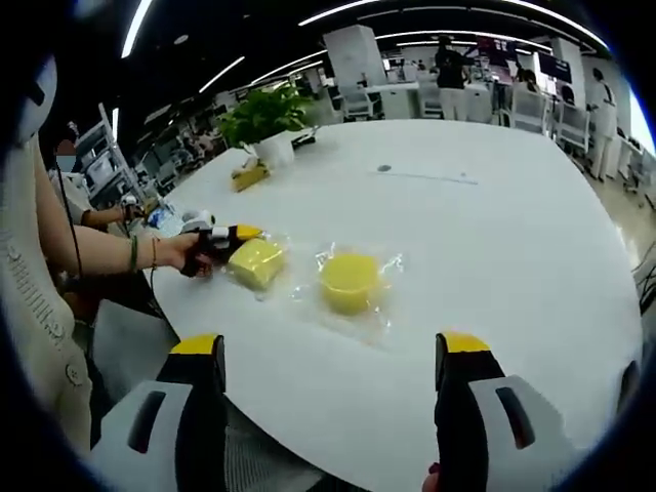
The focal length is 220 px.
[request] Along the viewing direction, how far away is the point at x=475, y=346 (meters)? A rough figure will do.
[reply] 0.08
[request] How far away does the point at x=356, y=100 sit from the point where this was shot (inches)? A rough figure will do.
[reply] 115
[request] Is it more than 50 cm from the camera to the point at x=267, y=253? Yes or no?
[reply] No.
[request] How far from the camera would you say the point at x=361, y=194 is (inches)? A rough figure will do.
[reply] 19
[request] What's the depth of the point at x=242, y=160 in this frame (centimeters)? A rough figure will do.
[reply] 113
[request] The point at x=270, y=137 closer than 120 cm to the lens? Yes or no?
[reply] Yes.
